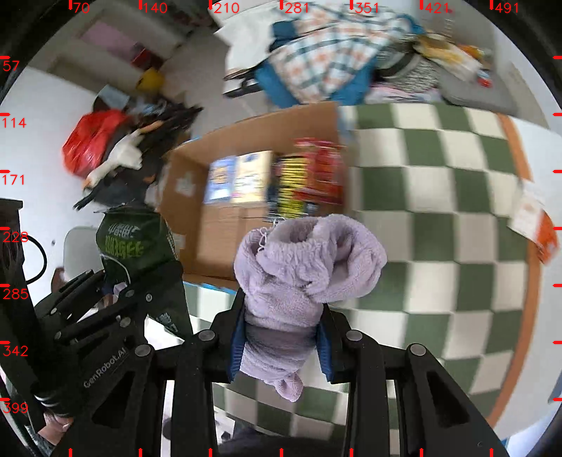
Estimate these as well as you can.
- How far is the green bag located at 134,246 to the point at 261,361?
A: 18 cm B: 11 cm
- B
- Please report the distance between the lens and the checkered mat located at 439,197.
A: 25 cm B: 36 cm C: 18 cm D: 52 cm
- A
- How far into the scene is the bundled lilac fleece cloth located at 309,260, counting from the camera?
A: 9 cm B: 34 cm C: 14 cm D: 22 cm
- A
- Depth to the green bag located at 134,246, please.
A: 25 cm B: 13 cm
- B
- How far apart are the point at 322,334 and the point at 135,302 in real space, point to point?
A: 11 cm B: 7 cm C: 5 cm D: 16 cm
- A
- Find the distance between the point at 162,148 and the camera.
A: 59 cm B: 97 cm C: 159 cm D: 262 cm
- C
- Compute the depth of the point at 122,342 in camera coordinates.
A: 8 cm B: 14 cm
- A
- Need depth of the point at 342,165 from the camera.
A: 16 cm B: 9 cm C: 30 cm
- C
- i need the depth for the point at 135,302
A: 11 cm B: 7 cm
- A
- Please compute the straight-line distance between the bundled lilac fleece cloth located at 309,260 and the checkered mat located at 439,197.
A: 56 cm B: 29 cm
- B
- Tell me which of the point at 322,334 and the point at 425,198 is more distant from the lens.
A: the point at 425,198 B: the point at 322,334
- A
